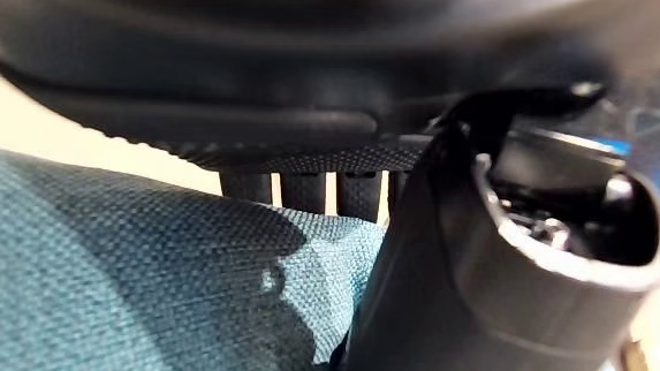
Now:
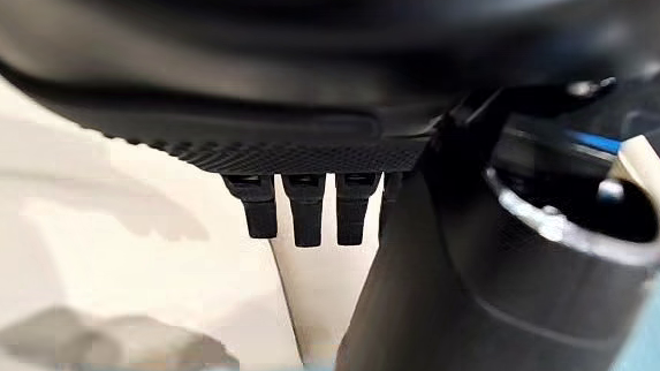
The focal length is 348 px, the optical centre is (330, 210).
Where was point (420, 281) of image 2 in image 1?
on the gripper
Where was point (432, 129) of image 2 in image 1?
on the gripper
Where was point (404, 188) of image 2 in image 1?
on the gripper
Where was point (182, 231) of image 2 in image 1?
hidden
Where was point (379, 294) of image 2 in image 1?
on the gripper
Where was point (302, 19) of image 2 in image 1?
on the gripper
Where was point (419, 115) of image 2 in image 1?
on the gripper
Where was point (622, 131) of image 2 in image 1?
on the gripper
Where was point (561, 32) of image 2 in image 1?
on the gripper
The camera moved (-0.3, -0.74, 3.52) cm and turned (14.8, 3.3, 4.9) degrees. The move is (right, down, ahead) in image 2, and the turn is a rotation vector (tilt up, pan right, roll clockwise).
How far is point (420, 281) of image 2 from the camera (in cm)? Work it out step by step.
Match in image 1: it moves with the camera, so can't triangulate
Estimated depth ≈ 6.1 cm
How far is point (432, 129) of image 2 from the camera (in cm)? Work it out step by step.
Match in image 1: it moves with the camera, so can't triangulate
Estimated depth ≈ 6.2 cm
